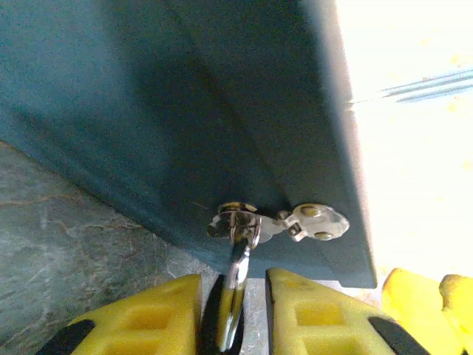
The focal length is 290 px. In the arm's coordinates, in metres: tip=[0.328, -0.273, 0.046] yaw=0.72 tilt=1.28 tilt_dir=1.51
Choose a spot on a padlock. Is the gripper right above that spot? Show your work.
Padlock: pixel (238, 274)
Going straight down, the gripper lands at: (151, 283)
Gap right in the picture ≈ -0.014 m (measured in the arm's xy plane; from this camera angle, the point appears right of the landing spot)
Gap up in the picture ≈ 0.004 m
Picture right, in the arm's axes = (cos(yaw), sin(yaw)) = (cos(0.72), sin(0.72)) = (0.752, 0.659)
Picture up, in the arm's axes = (-sin(yaw), cos(yaw)) = (-0.659, 0.752)
Move = gap right · picture right + gap up · picture up = -0.014 · (0.752, 0.659) + 0.004 · (-0.659, 0.752) = (-0.013, -0.006) m
New position = tip + move = (0.328, -0.273) + (-0.013, -0.006) = (0.315, -0.279) m
Distance to move = √((-0.013)² + (-0.006)²) = 0.014 m
Lined up (within 0.02 m)? 0.014 < 0.02, so yes
